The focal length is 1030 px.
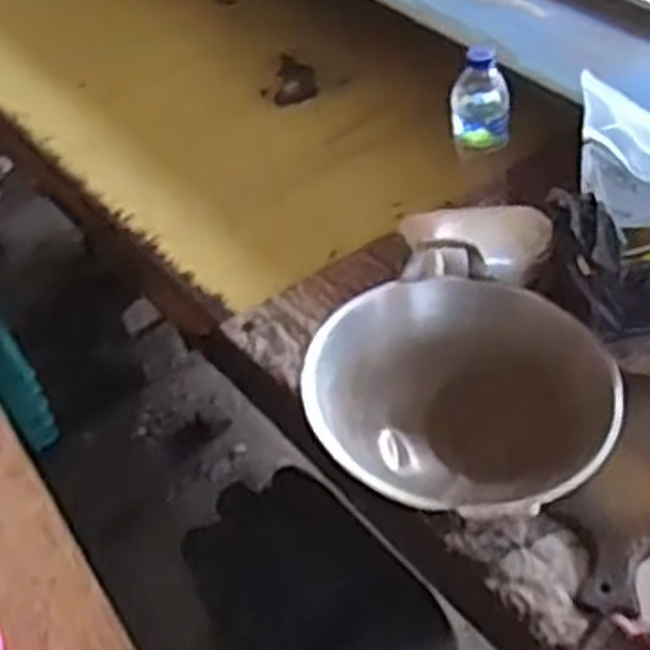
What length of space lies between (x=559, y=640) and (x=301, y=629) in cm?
78.9

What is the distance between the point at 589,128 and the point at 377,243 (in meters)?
0.327

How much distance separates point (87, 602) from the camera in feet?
3.133

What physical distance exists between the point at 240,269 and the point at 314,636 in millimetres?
595

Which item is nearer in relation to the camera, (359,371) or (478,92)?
(359,371)

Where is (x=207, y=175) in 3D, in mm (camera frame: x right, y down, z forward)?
(-161, -210, 1457)

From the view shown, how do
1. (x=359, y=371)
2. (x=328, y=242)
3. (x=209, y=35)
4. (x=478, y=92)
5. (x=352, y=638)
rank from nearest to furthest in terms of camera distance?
(x=359, y=371) → (x=478, y=92) → (x=328, y=242) → (x=352, y=638) → (x=209, y=35)

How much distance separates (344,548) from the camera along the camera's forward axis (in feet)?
5.081

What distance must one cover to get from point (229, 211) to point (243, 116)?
0.253 metres

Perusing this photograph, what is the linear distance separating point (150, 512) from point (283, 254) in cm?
86.3

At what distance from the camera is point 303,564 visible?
5.211 feet

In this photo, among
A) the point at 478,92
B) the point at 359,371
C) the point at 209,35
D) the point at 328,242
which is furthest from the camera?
the point at 209,35

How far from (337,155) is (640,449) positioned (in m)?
0.636

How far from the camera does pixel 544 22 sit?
1285 millimetres

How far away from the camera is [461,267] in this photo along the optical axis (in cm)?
108.6

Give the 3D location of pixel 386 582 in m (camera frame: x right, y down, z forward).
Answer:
(0.091, 0.362, 1.518)

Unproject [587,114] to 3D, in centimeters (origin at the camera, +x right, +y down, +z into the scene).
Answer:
(27.1, -21.7, 102.6)

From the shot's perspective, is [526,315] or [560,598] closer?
[560,598]

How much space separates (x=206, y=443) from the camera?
209.5cm

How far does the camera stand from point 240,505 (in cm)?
167.4

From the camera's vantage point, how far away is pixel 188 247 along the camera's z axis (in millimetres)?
1324

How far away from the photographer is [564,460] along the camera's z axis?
925mm

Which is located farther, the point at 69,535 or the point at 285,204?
the point at 285,204
